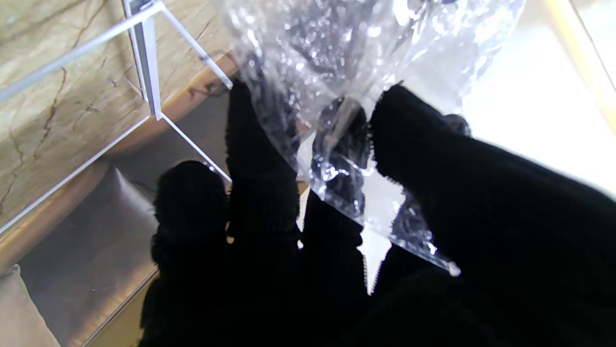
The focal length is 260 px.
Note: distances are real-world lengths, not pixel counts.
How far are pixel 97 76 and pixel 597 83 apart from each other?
1.150m

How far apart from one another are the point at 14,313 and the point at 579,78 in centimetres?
134.0

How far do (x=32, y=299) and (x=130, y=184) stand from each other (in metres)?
0.224

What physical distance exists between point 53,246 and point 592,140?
1269mm

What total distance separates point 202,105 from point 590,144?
1020 millimetres

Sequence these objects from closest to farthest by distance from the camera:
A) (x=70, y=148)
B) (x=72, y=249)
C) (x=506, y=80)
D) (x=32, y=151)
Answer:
(x=32, y=151) < (x=70, y=148) < (x=72, y=249) < (x=506, y=80)

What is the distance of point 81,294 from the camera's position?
417 mm

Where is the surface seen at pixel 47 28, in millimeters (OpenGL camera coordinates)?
(-150, 84, -149)

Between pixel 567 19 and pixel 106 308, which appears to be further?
pixel 567 19

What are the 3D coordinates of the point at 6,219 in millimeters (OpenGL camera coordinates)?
(-388, -59, -331)

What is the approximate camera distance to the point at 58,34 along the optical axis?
159mm

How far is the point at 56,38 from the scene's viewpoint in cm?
16.0

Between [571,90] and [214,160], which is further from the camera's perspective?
[571,90]

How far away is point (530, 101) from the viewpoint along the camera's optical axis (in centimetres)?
67.4

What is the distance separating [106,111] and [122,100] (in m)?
0.023

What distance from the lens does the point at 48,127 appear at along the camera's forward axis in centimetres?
23.8

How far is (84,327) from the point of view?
417mm

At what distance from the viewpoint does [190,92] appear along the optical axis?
466 millimetres

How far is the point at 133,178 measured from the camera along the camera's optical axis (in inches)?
17.42

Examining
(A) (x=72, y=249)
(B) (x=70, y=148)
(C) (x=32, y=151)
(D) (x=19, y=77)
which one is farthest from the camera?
(A) (x=72, y=249)

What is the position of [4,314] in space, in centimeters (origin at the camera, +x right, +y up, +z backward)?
(-46.4, -21.6, -39.0)

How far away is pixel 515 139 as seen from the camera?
662 millimetres

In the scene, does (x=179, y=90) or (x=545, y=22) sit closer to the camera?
(x=179, y=90)
